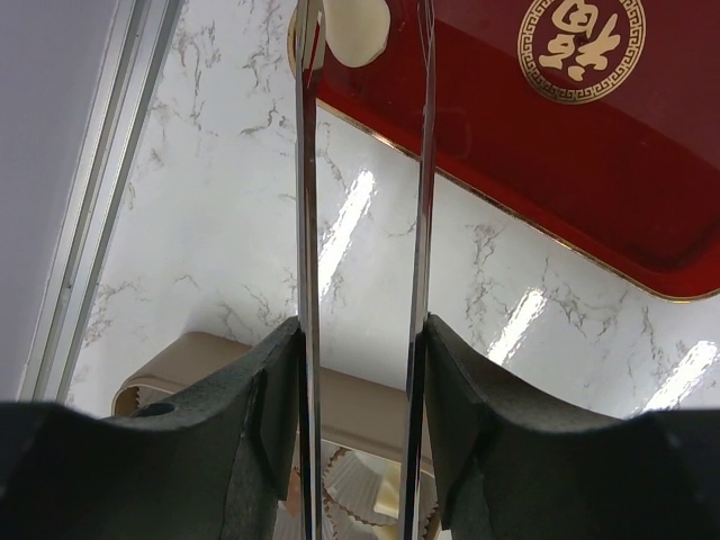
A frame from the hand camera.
Please report the distance between the lens and pixel <469, 300>.
A: 246 millimetres
B: 116 millimetres
-> A
I want to know how far pixel <287, 110> is from the camera.
A: 231 millimetres
B: 387 millimetres
-> A
Who is nearer to the camera, pixel <369, 505> or pixel <632, 78>?
A: pixel <369, 505>
B: pixel <632, 78>
-> B
